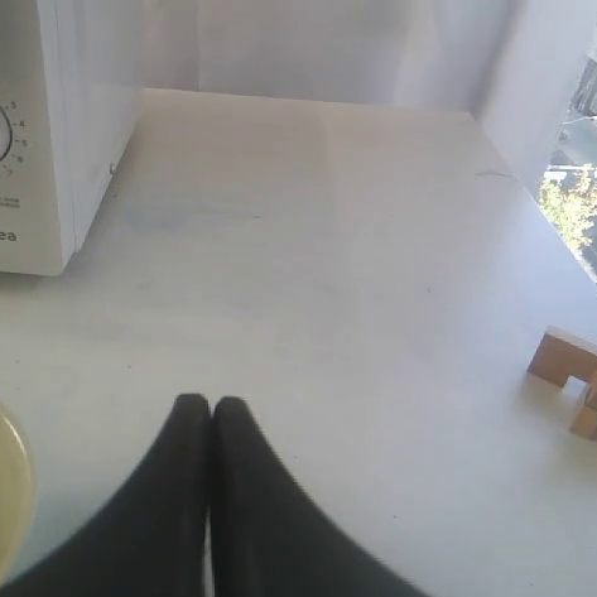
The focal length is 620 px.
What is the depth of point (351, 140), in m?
0.62
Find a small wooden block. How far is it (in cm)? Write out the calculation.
Location: (563, 356)
Edges: (556, 384), (577, 337)
Size in the image = sqrt((577 - 556)^2 + (384 - 337)^2) = 51 px
True size: about 2.8 cm
Depth = focal length * true size / size in the image = 620 * 2.8 / 51 = 34.0 cm
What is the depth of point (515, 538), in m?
0.27
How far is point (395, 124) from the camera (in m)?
0.66
